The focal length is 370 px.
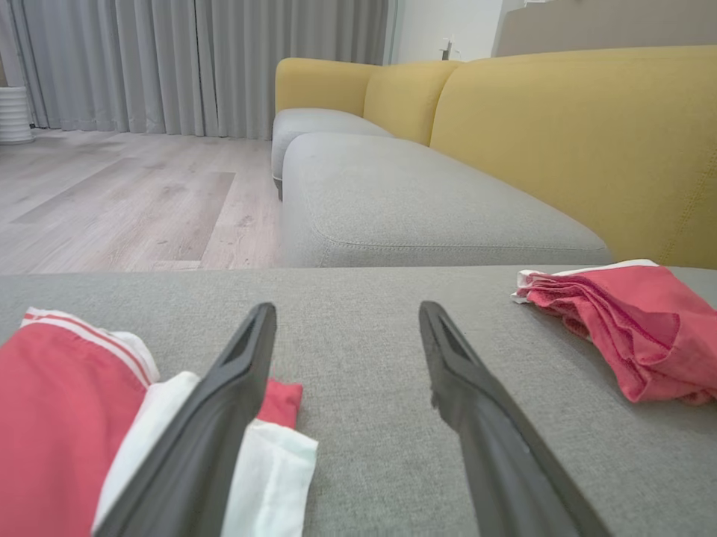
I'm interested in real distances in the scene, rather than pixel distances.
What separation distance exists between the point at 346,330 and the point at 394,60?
319.4 cm

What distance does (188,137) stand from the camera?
9.997 ft

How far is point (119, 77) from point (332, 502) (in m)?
3.764

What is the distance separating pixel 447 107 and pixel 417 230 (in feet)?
3.465

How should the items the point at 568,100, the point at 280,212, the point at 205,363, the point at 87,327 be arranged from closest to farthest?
the point at 87,327 → the point at 205,363 → the point at 568,100 → the point at 280,212

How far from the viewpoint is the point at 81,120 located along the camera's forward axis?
9.724ft

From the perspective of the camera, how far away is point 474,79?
4.107 ft

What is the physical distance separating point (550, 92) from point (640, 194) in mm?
381

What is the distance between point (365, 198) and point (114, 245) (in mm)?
957

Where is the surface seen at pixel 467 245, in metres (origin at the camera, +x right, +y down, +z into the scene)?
(0.167, -0.036, 0.570)

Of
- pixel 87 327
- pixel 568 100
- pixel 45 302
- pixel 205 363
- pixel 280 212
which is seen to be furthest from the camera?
pixel 280 212

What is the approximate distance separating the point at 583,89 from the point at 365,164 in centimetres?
49.2

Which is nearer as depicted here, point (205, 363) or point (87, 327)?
point (87, 327)

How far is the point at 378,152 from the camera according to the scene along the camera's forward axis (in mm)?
1045

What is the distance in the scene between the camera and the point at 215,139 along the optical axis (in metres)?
3.099

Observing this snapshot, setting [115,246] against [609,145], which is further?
[115,246]

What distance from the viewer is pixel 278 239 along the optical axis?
52.53 inches

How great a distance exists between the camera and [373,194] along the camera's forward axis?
26.21 inches

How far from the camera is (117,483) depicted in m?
0.106

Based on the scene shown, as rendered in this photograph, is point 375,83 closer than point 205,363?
No

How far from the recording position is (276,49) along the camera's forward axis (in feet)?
10.132

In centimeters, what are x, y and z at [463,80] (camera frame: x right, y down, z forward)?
(37.3, -67.2, 133.1)

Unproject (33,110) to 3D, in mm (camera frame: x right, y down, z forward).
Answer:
(-2658, -1306, 2838)
